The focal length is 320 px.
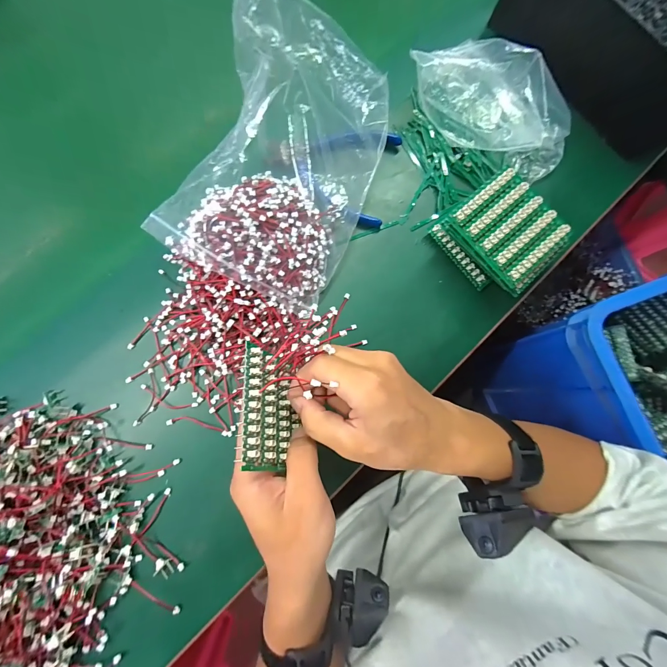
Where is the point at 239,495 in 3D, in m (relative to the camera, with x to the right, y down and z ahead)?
(-0.061, 0.106, 0.211)

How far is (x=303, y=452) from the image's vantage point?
0.221 metres

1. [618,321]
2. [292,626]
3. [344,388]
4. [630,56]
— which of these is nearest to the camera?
[344,388]

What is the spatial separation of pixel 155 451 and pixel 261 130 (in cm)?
30.7

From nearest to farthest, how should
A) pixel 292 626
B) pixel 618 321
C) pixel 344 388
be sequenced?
pixel 344 388 → pixel 292 626 → pixel 618 321

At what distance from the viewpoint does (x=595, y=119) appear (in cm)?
35.8

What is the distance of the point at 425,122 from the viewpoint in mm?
357

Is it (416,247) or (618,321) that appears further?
(618,321)

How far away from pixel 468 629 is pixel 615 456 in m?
0.185

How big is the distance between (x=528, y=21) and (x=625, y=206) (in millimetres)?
984

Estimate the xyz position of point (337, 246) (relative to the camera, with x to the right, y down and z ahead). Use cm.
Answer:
(0.4, -8.7, 32.1)

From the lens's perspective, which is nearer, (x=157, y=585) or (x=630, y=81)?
(x=157, y=585)

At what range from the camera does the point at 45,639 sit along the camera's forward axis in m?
0.247

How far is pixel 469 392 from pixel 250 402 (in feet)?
1.285

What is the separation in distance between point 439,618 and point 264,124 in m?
0.436

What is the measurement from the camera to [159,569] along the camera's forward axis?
273mm

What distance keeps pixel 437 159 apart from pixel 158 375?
361mm

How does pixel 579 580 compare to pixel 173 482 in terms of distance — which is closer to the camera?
pixel 579 580

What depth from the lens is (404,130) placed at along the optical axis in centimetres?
36.1

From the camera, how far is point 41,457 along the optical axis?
0.272m

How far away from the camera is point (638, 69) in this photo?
31.8 centimetres

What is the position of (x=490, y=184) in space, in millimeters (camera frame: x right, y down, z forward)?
(146, -139, 301)

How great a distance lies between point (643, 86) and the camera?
323 millimetres
